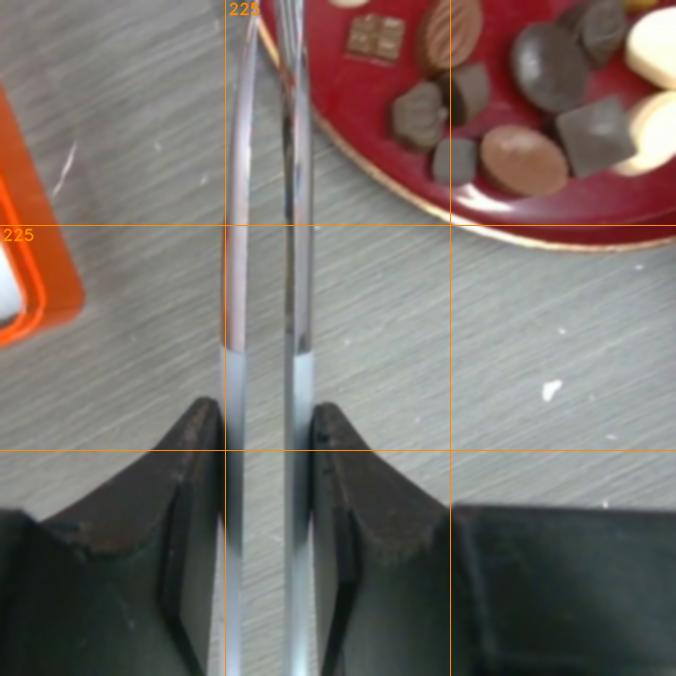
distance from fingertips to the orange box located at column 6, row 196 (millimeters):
138
